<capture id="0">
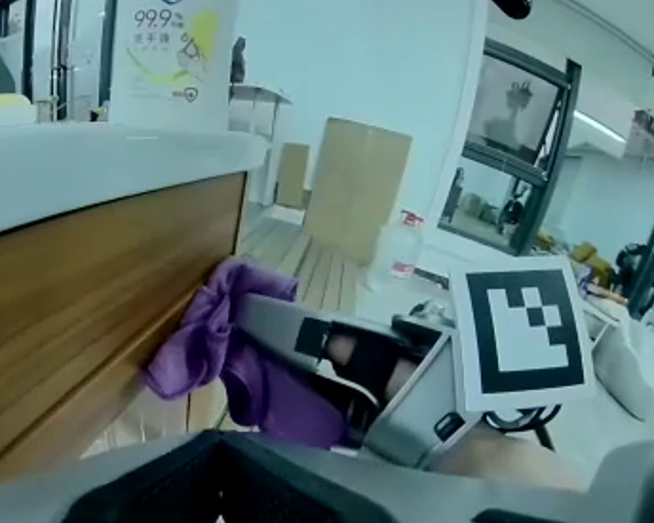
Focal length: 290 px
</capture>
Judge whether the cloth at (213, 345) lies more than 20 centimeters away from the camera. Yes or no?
no
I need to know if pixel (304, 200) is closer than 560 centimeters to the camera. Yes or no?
yes
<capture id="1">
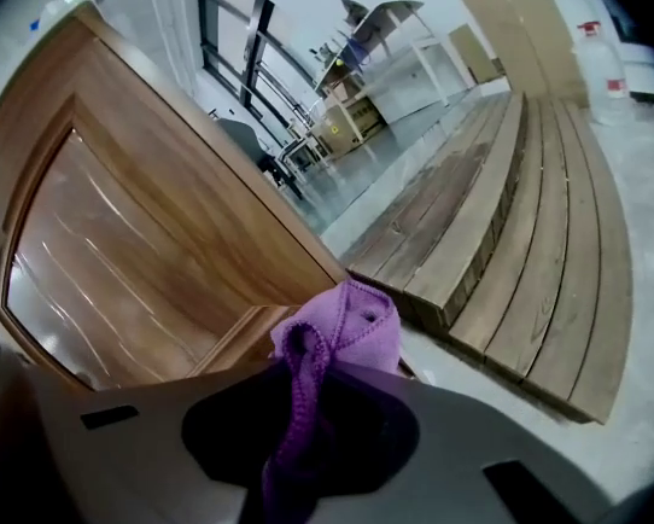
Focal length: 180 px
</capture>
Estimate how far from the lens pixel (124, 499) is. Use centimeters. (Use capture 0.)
4.2 centimeters
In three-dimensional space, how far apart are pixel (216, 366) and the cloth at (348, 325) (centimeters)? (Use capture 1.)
9.9 centimeters
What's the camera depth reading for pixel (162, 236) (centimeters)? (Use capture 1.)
8.0 centimeters
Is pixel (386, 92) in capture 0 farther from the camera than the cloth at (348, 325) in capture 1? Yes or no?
yes
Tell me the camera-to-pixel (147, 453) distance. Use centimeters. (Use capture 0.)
6.6 centimeters
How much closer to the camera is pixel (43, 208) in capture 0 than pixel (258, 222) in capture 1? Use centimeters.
4.7 centimeters
